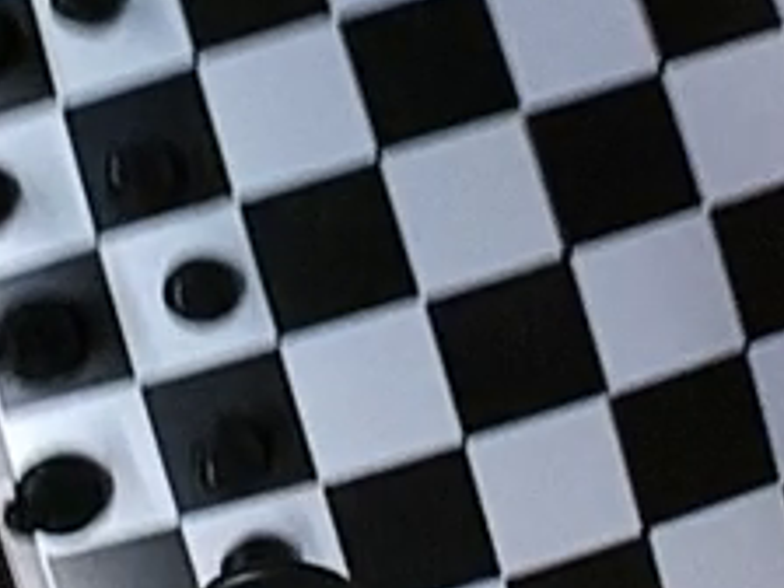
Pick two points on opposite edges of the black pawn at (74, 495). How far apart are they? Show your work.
Actual size: about 2.0 cm
Opposite edges: (15, 495), (110, 495)
Size in the image = 110 - 15 = 95 px
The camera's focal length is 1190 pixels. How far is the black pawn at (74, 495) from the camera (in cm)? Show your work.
Depth = focal length * actual size / size in the image = 1190 * 2.0 / 95 = 25.1 cm
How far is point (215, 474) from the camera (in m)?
0.246
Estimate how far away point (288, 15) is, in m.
0.256
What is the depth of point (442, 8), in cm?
25.3
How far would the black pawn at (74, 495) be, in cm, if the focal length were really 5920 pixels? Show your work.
Depth = focal length * actual size / size in the image = 5920 * 2.0 / 95 = 124.6 cm
